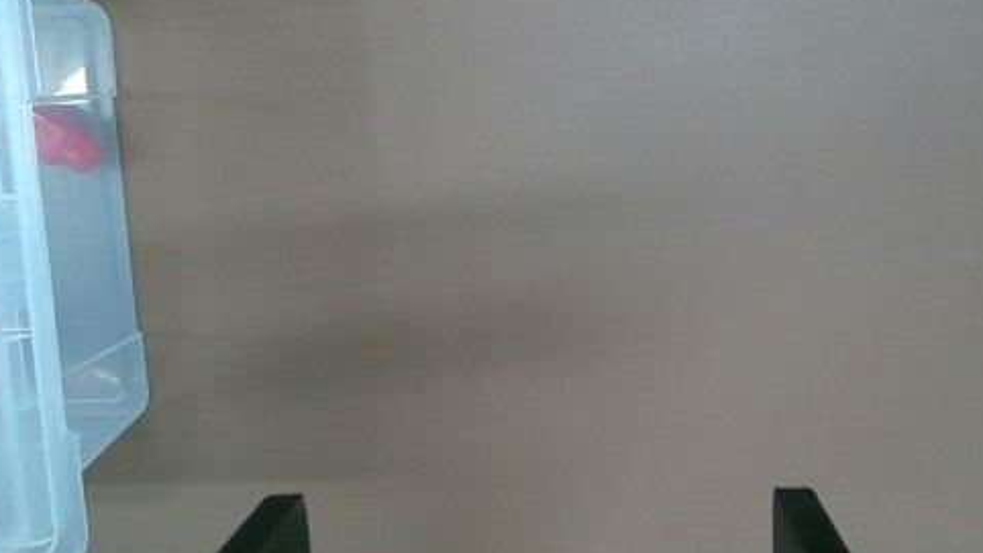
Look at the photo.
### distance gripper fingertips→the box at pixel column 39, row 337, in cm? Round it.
45 centimeters

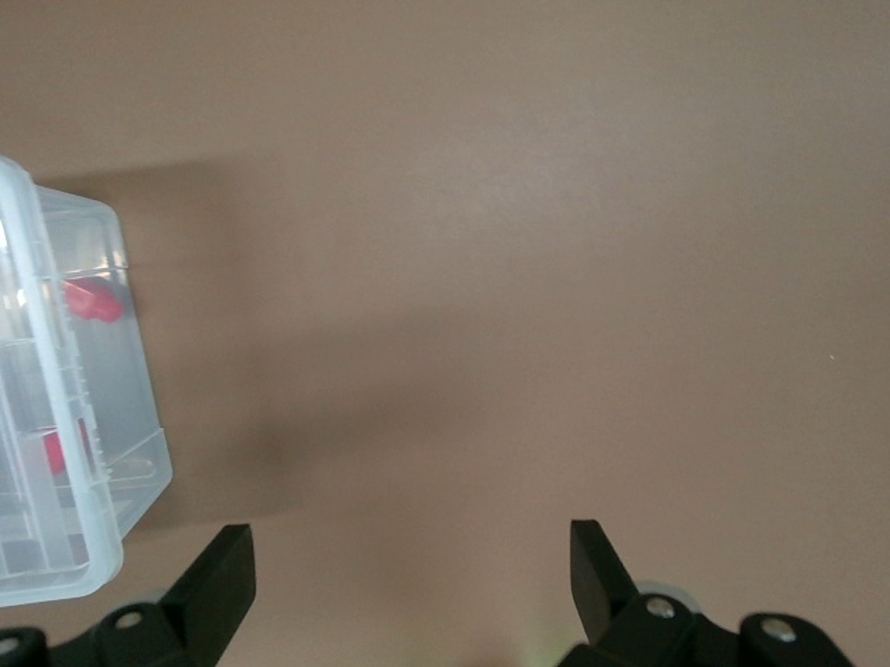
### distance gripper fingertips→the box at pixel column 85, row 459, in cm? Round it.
43 centimeters

